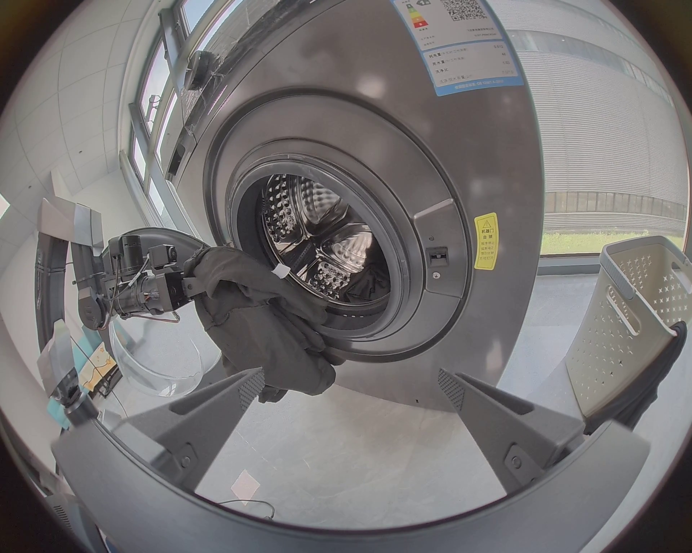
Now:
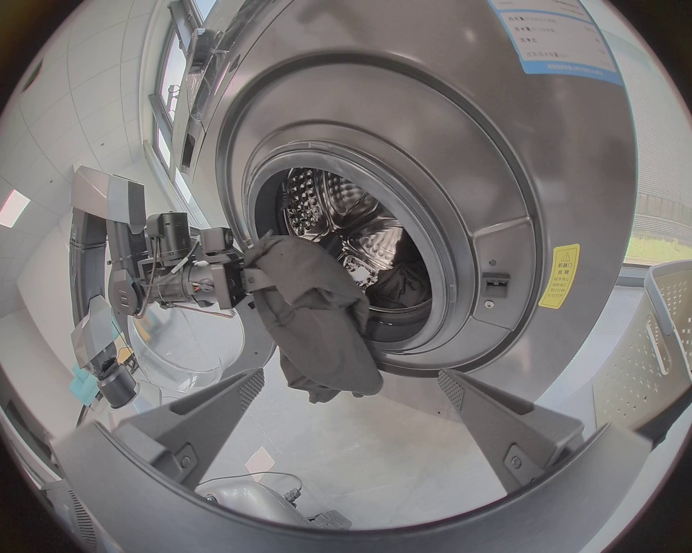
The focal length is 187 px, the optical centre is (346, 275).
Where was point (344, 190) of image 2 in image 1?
[316, 201]
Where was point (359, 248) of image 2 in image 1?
[331, 254]
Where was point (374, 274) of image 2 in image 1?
[346, 278]
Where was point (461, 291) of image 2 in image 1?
[412, 267]
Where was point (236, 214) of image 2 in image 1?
[218, 219]
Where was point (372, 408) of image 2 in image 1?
[353, 406]
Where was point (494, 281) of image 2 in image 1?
[436, 254]
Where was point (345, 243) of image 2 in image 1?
[318, 250]
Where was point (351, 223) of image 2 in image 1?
[323, 231]
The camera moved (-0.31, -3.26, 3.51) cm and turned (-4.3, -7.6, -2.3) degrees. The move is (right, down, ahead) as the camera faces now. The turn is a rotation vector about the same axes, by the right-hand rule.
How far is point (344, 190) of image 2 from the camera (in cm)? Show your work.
In image 1: (316, 201)
Lens distortion: small
With the camera's turn undone = (316, 201) rotated by (4.3, 7.6, 2.3) degrees = (344, 185)
Disparity in y = 185 − 190 = -5 px, too small to triangulate
Depth by eye ≈ 49.7 cm
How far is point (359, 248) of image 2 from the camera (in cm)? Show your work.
In image 1: (331, 254)
Lens distortion: small
With the camera's turn undone = (331, 254) rotated by (4.3, 7.6, 2.3) degrees = (357, 240)
Disparity in y = 240 − 248 = -8 px, too small to triangulate
Depth by eye ≈ 59.2 cm
